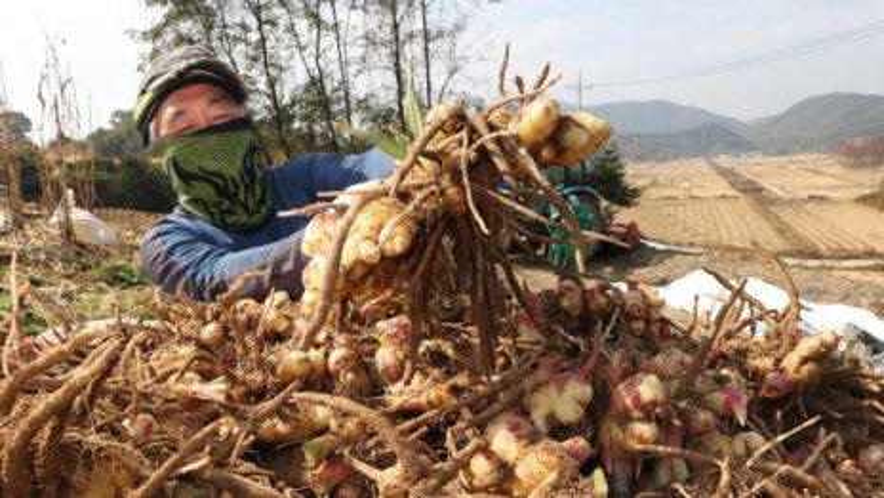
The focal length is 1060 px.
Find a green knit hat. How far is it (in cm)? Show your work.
Position in the image: (180, 77)
Edges: (132, 111), (223, 62)
Size in the image = √((223 − 132)² + (111 − 62)²) = 103 px
Physical size ≈ 22.6 cm
Distance from the camera = focal length × physical size / size in the image = 1060 × 22.6 / 103 = 232.6 cm
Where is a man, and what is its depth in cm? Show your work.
Position in the image: (227, 184)
Edges: (170, 54), (277, 289)
Size in the image = √((277 − 170)² + (289 − 54)²) = 258 px
Physical size ≈ 56.2 cm
Distance from the camera = focal length × physical size / size in the image = 1060 × 56.2 / 258 = 230.9 cm
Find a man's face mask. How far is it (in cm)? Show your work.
Position in the image: (218, 174)
Edges: (164, 138), (267, 216)
Size in the image = √((267 − 164)² + (216 − 138)²) = 129 px
Physical size ≈ 28.4 cm
Distance from the camera = focal length × physical size / size in the image = 1060 × 28.4 / 129 = 233.4 cm
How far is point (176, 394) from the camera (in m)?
1.50
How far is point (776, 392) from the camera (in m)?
1.61
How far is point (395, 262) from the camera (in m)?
1.50
